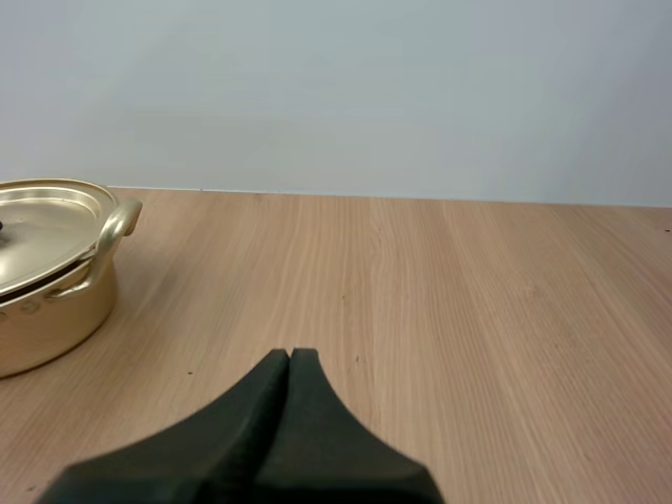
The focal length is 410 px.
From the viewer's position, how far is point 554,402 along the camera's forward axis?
0.847ft

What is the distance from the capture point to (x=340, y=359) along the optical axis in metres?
0.284

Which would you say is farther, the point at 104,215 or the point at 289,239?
the point at 289,239

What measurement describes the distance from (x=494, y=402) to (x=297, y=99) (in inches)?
13.33

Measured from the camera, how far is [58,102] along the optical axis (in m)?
0.438

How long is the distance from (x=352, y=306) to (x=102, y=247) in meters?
0.183

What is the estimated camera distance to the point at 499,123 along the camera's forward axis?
1.412 feet

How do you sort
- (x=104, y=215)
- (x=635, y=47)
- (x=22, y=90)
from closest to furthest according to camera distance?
(x=104, y=215) < (x=635, y=47) < (x=22, y=90)

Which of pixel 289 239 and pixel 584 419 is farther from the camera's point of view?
pixel 289 239

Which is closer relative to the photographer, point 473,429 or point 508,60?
point 473,429

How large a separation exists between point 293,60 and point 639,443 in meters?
0.413

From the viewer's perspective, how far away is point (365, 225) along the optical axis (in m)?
0.433

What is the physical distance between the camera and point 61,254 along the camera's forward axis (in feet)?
0.848

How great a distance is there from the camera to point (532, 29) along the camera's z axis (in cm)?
38.0

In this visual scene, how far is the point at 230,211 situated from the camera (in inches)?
17.75

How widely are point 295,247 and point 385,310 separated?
11.9cm

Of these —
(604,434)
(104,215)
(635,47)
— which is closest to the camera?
(604,434)

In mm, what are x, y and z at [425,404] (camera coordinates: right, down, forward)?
(55, 94, 256)

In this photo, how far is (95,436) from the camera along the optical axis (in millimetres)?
234

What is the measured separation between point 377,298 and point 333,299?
0.037 meters

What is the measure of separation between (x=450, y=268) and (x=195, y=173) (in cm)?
31.1

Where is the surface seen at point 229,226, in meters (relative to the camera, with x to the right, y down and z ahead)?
(-0.114, -0.031, 0.426)

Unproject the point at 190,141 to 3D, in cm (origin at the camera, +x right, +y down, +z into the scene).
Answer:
(-16.7, -13.0, 45.7)
